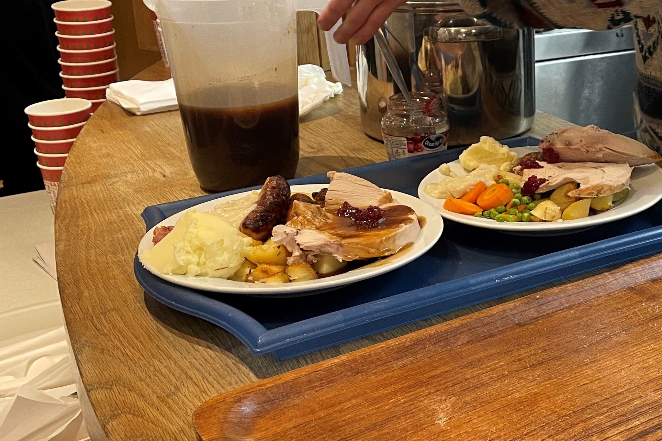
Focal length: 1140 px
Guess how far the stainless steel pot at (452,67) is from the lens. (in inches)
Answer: 54.7 in.
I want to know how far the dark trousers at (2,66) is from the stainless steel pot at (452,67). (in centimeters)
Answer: 213.4 cm.
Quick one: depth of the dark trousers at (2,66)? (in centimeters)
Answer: 323.5 cm.
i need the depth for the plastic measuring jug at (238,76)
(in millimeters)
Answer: 1277 mm.
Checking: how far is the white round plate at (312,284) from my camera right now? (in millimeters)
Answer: 1023 mm.
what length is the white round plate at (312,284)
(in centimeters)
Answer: 26.7 cm.
